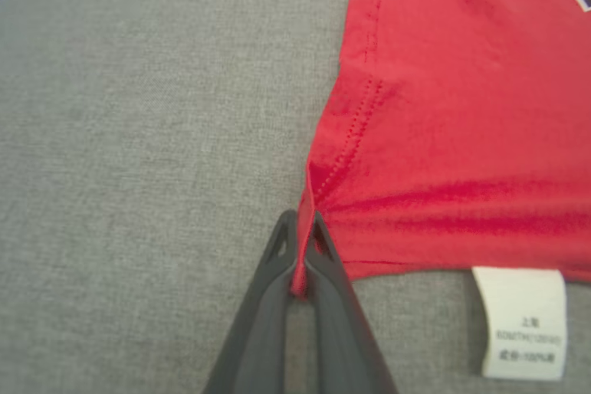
distance from camera to the pinched red fabric? 84mm
How long does the white care label measure from end to end? 34mm
Where along the depth axis is the white care label, counting from the camera? 82mm
